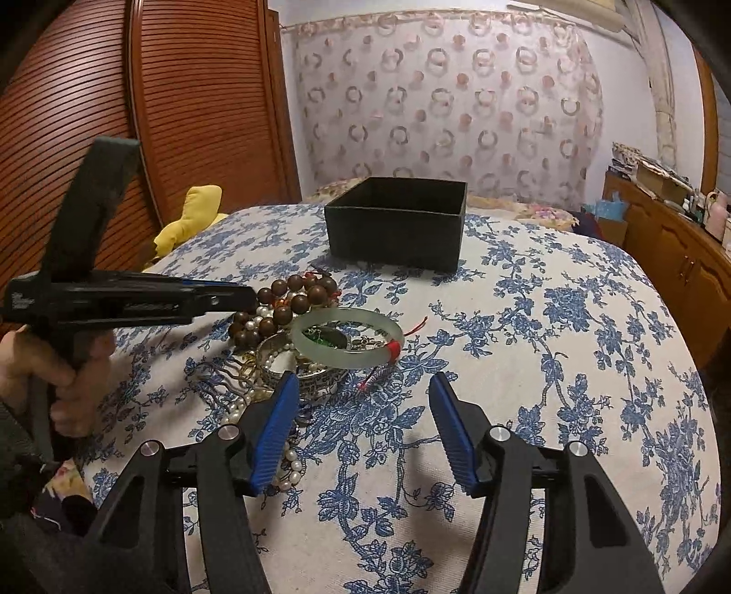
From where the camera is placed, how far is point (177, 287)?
119 millimetres

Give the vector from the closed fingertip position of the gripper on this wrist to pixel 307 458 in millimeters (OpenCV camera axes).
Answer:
(-31, 42, 1)

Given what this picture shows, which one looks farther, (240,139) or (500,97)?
(500,97)

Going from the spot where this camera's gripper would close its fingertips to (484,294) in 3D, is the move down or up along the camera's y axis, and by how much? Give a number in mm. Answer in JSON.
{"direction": "up", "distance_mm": 48}

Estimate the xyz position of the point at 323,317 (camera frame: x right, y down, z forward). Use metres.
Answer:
(-0.028, 0.006, 0.195)

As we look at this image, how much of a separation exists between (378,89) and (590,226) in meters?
1.681

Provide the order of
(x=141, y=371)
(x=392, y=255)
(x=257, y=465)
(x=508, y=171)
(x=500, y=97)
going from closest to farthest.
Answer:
1. (x=257, y=465)
2. (x=141, y=371)
3. (x=392, y=255)
4. (x=500, y=97)
5. (x=508, y=171)

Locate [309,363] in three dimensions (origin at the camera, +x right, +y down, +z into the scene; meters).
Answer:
(-0.036, 0.036, 0.179)

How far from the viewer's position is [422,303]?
8.74 inches

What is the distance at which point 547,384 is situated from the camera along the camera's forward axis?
0.147 metres

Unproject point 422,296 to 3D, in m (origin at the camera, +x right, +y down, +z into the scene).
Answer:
(0.048, -0.010, 0.228)

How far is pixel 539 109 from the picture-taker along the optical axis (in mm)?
1289

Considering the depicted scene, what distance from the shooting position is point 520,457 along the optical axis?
0.061 meters

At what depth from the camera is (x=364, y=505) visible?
10.9 centimetres

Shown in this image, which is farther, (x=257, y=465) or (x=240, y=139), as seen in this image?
(x=240, y=139)

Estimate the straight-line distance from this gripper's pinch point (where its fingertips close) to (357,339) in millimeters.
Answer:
68

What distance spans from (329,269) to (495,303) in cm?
15.8

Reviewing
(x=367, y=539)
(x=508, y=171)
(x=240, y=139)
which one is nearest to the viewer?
(x=367, y=539)

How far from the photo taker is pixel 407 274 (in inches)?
10.09

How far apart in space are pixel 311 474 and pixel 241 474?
0.076 meters

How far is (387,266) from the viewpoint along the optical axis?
27.1 centimetres

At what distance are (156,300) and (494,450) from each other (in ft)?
0.498

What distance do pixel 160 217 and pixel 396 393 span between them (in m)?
0.953

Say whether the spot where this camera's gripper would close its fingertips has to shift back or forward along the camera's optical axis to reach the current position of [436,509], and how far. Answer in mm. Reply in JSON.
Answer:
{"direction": "back", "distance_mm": 26}

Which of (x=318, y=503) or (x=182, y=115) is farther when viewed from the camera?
(x=182, y=115)

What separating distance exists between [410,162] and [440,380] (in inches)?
84.58

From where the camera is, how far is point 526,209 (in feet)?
3.707
